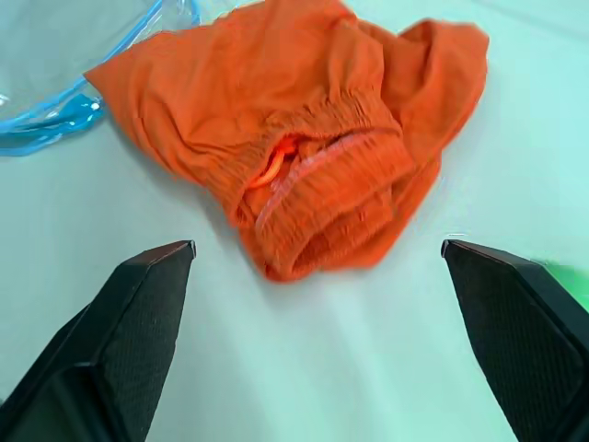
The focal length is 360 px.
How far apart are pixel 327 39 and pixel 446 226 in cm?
14.5

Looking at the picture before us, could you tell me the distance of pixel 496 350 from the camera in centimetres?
7.7

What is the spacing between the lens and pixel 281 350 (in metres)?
0.202

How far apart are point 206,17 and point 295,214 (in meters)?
0.237

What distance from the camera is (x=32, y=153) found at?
272 millimetres

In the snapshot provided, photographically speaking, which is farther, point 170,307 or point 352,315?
point 352,315

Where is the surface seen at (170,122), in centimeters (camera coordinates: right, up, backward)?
(-7.2, 6.0, -21.9)

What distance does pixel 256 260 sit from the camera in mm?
206

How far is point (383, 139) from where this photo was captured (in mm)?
192

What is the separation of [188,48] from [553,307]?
0.245 m

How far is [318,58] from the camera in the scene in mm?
233

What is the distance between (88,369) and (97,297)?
15 mm

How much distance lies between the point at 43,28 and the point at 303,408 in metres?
0.368

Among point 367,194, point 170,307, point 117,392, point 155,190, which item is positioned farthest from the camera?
point 155,190

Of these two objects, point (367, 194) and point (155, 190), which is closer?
point (367, 194)

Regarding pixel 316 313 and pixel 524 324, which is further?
pixel 316 313

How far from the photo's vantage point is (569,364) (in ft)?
0.191

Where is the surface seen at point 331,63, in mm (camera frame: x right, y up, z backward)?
(26, 96, -221)

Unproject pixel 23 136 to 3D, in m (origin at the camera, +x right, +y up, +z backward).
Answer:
(-0.205, 0.065, -0.277)

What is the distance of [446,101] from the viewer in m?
0.224

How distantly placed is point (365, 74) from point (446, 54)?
59mm

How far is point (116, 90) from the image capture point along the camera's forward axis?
231 mm

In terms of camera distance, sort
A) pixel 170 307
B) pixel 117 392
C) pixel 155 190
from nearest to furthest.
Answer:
1. pixel 117 392
2. pixel 170 307
3. pixel 155 190
